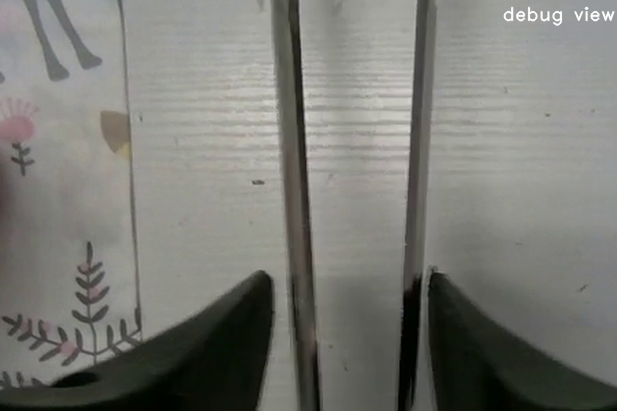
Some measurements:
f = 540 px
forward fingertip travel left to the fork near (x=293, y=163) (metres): 0.06
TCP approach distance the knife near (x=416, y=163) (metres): 0.06
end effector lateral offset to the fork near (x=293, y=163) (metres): left by 0.02
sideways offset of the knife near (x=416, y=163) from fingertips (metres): right by 0.02
